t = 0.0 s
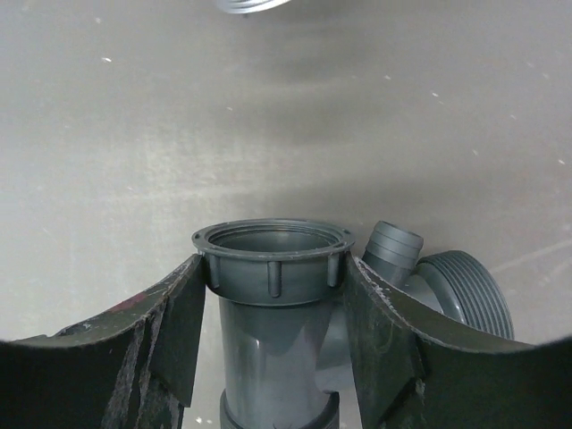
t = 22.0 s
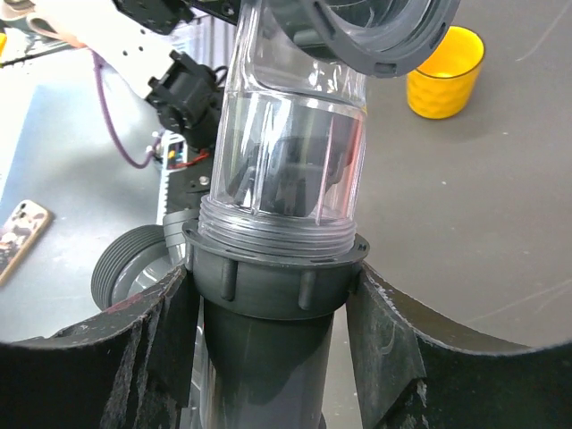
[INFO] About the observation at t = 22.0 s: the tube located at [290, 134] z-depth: 10.3cm.
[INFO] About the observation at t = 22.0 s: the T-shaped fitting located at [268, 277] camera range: 10.7cm.
